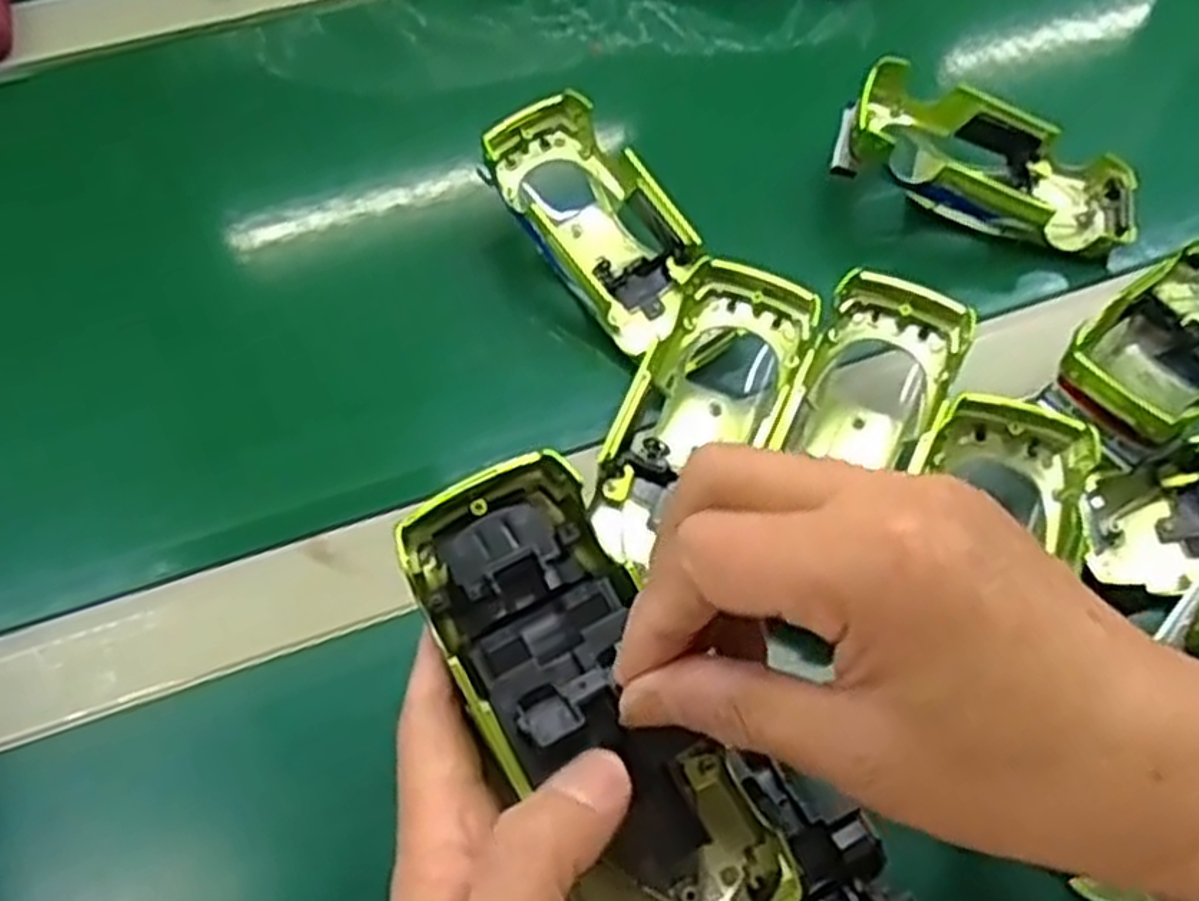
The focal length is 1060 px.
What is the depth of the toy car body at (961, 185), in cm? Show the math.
Edges: (844, 110), (1136, 236)
True size ≈ 14.2 cm
Size in pixels = √((1136 − 844)² + (236 − 110)²) = 318 px
Depth = focal length × true size / size in pixels = 1060 × 14.2 / 318 = 47.3 cm
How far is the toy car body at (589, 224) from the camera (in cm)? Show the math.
Edges: (502, 119), (669, 332)
True size ≈ 11.6 cm
Size in pixels = √((669 − 502)² + (332 − 119)²) = 271 px
Depth = focal length × true size / size in pixels = 1060 × 11.6 / 271 = 45.4 cm
